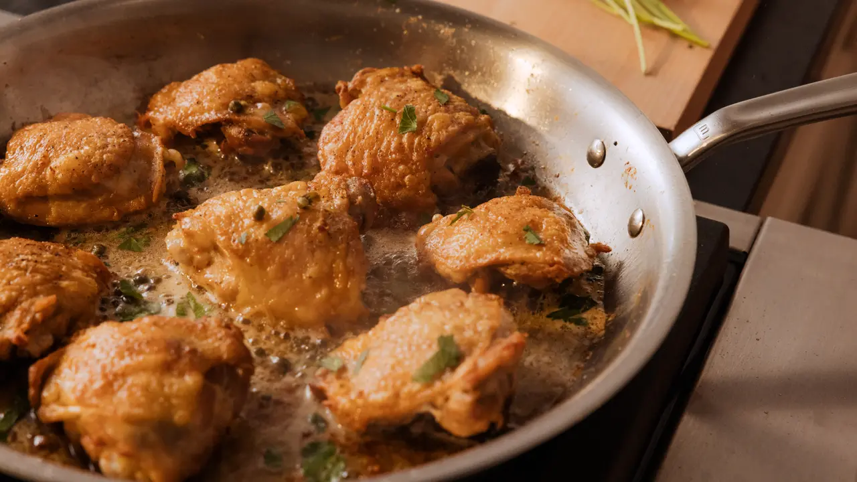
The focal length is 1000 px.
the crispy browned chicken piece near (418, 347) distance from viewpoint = 465 millimeters
